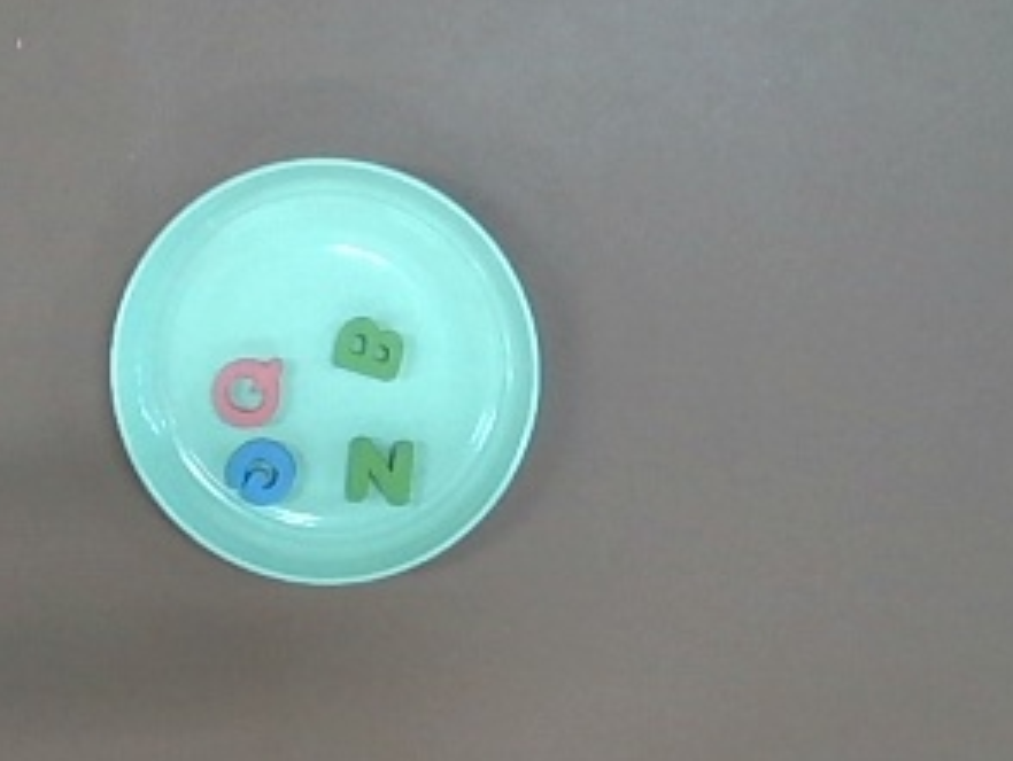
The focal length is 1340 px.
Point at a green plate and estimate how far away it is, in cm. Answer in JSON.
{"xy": [322, 335], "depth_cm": 63.3}
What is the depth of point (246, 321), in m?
0.63
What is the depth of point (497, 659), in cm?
66.5
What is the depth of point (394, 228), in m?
0.62
